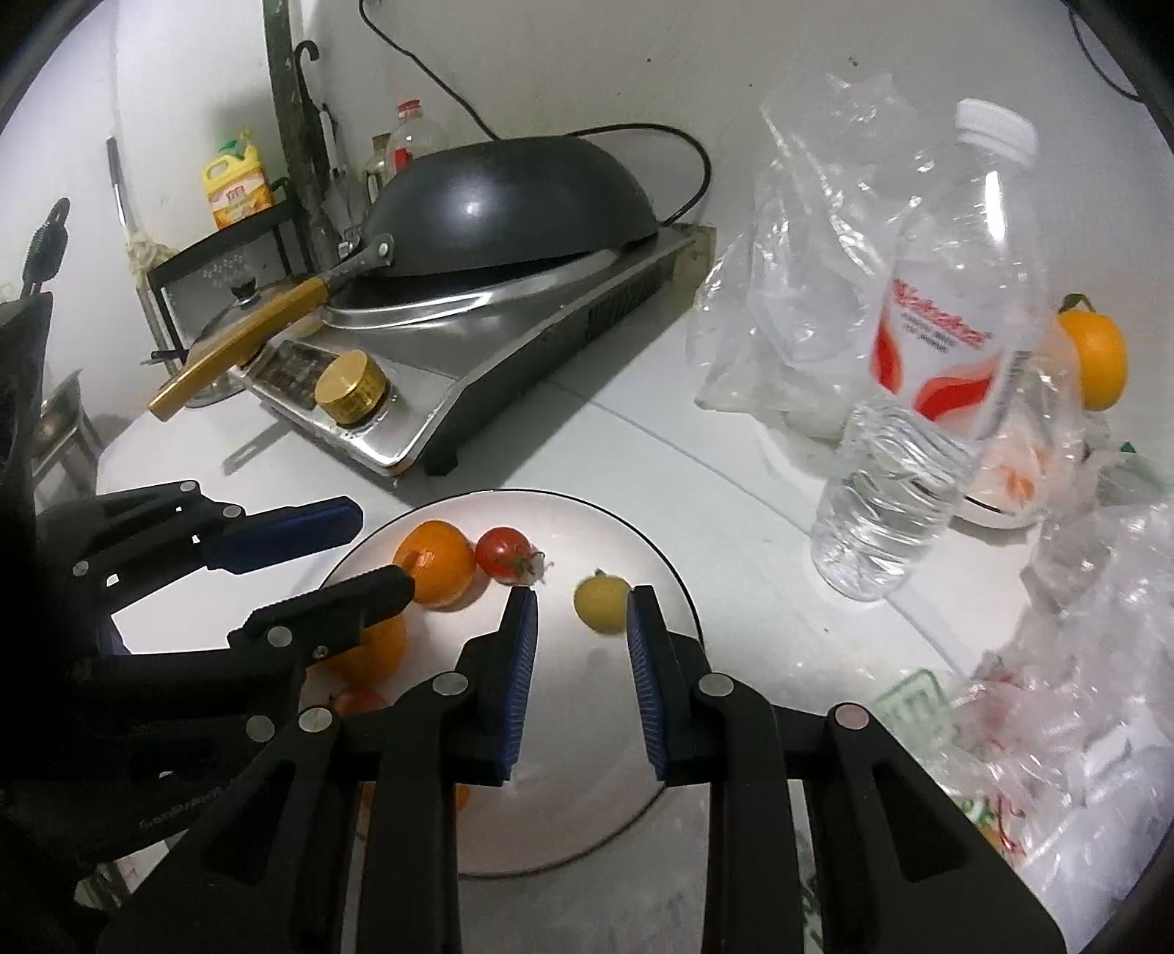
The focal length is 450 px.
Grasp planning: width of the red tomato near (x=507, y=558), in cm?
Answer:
approximately 3.2 cm
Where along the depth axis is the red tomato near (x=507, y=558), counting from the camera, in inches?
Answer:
approximately 7.9 in
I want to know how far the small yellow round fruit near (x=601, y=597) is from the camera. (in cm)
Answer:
approximately 17.8 cm
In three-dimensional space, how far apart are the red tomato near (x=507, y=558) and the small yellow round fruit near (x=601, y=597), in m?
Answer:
approximately 0.049 m
